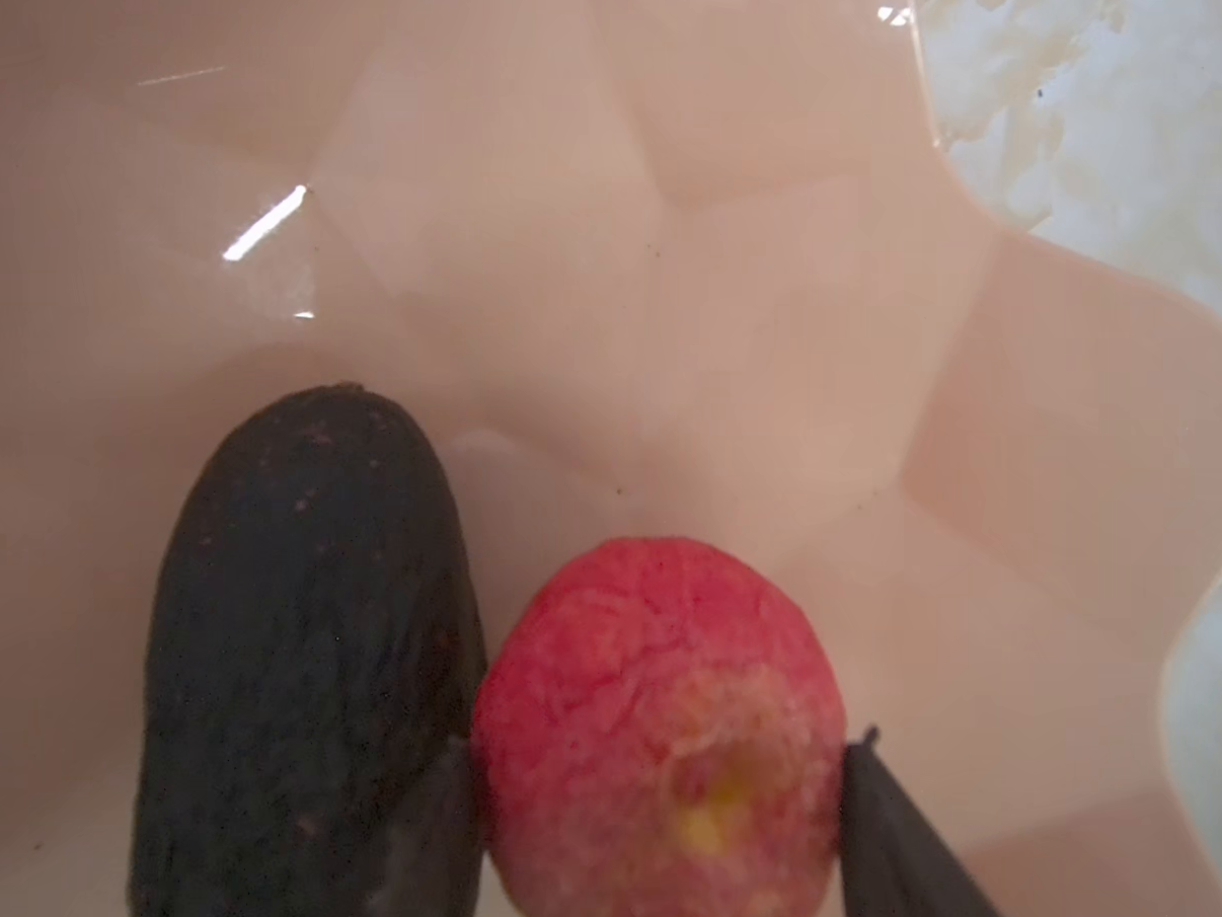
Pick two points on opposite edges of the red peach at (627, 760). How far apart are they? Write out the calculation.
True size ≈ 4.8 cm
Edges: (473, 749), (840, 776)
Size in pixels = √((840 - 473)² + (776 - 749)²) = 368 px
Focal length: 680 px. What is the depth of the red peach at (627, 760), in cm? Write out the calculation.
Distance = focal length · true size / size in pixels = 680 · 4.8 / 368 = 8.9 cm
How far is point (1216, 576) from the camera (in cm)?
10.1
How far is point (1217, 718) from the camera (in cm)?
16.8
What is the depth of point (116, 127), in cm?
10.5
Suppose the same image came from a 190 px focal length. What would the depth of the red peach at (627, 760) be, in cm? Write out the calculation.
Distance = focal length · true size / size in pixels = 190 · 4.8 / 368 = 2.5 cm
